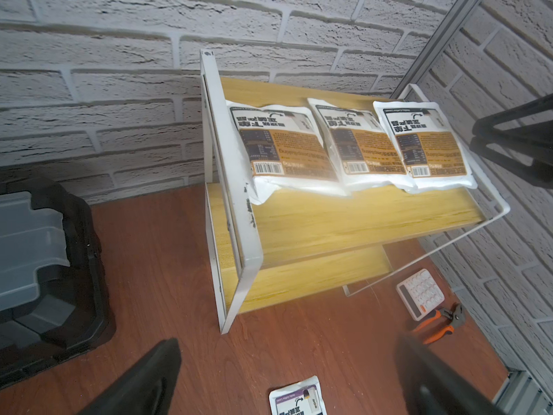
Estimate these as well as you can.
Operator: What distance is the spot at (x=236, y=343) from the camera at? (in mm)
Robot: It's 426mm away.
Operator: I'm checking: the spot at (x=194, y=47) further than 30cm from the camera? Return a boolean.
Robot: True
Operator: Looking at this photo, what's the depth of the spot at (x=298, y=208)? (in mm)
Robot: The camera is 194mm from the spot at (x=298, y=208).
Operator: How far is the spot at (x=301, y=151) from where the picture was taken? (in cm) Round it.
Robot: 19cm from the camera.
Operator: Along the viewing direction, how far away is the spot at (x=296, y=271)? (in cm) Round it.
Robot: Approximately 35cm.
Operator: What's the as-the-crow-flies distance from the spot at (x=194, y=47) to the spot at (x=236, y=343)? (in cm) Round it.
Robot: It's about 46cm.
